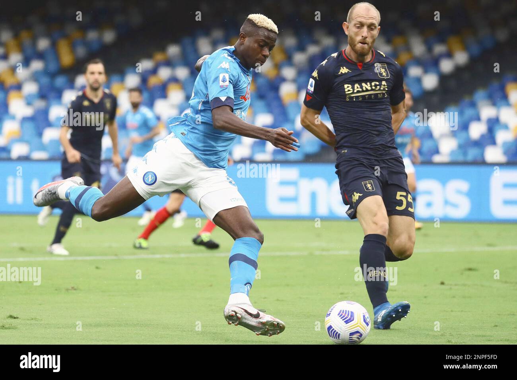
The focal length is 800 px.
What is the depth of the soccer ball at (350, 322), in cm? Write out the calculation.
Endpoints: (324, 322), (371, 322)
Actual span ≈ 29.2 cm
Apparent span = 371 - 324 = 47 px
Distance from the camera = focal length · actual span / apparent span = 800 · 29.2 / 47 = 497.0 cm
